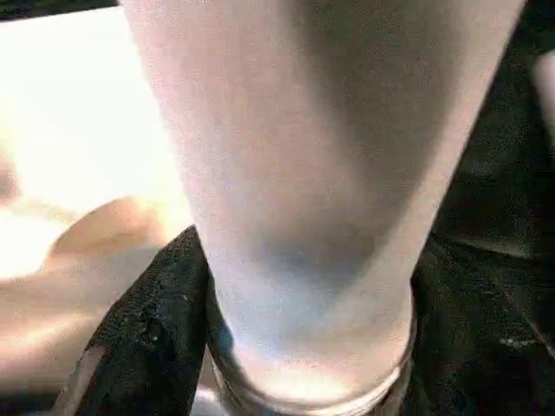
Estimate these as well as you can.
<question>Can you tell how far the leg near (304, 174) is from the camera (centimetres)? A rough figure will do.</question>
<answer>4cm</answer>
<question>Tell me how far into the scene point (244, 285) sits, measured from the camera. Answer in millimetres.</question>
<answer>62mm</answer>
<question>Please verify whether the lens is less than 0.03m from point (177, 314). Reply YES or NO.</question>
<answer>NO</answer>
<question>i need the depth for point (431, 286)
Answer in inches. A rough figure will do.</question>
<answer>3in</answer>
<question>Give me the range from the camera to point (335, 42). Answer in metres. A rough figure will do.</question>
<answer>0.03m</answer>
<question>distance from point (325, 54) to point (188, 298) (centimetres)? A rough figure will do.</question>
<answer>6cm</answer>
